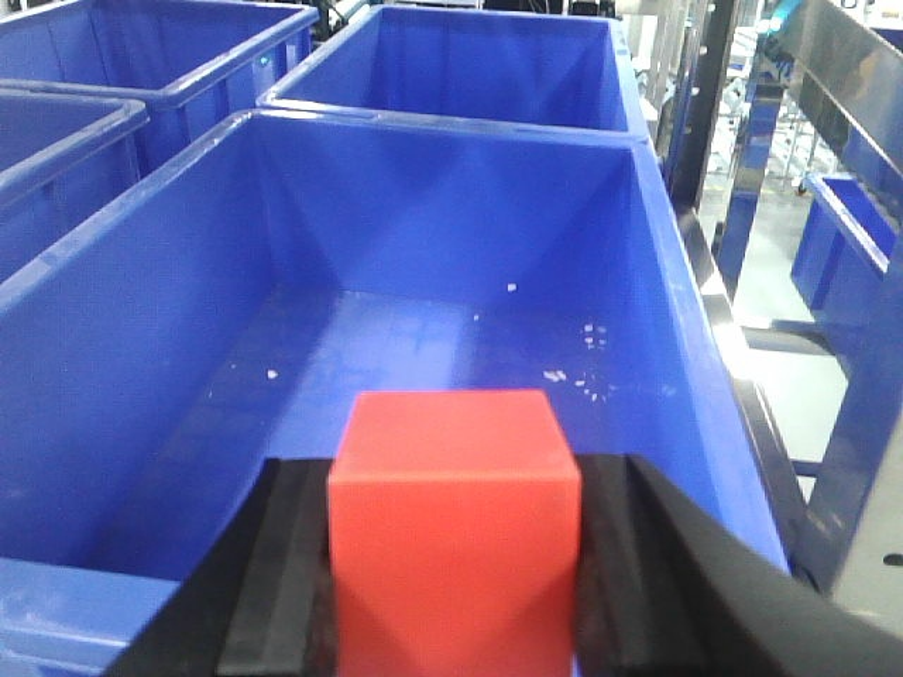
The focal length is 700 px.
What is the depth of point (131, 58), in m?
1.034
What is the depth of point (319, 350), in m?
0.589
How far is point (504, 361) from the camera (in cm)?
58.6
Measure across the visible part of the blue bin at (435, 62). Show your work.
True span ≈ 33.2 cm
Opposite edges: (314, 53), (634, 79)
Span in pixels = √((634 - 314)² + (79 - 53)²) = 321 px
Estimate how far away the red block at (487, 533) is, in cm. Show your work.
True span ≈ 3.3 cm
Opposite edges: (330, 533), (577, 533)
Span in pixels = 577 - 330 = 247 px
Distance = focal length × true span / span in pixels = 700 × 3.3 / 247 = 9.4 cm
